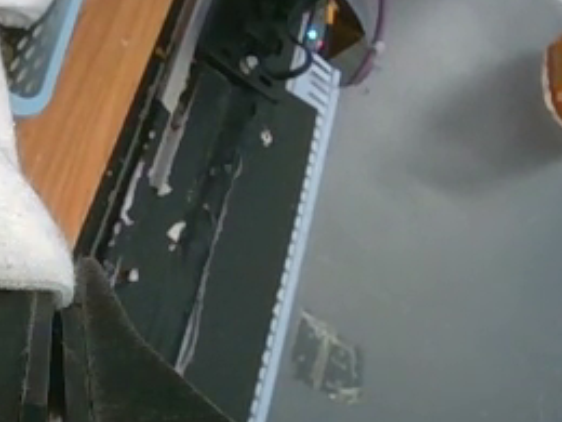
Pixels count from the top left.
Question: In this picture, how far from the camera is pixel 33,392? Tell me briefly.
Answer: The camera is 89 millimetres from pixel 33,392.

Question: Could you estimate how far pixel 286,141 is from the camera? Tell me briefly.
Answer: Somewhere near 648 millimetres.

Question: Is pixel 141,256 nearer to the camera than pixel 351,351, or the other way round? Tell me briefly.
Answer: Pixel 141,256 is in front.

